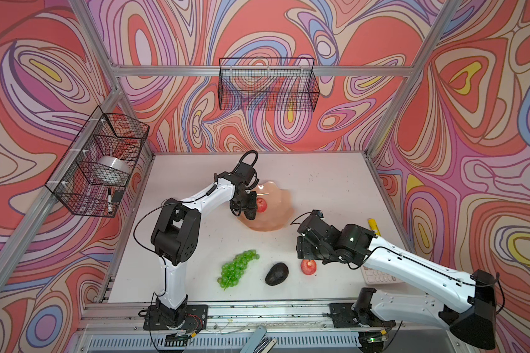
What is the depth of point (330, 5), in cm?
79.1
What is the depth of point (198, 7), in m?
0.79
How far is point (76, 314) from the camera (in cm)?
72.6
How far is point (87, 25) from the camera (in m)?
0.77
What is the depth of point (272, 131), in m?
1.18
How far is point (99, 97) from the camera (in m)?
0.86
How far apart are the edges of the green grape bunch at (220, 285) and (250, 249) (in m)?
0.16
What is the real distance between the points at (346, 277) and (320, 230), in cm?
39.8
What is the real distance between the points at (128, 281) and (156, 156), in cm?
65.0
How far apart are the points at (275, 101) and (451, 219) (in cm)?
79.6
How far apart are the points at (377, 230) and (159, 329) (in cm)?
86.9
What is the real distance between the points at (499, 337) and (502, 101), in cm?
63.9
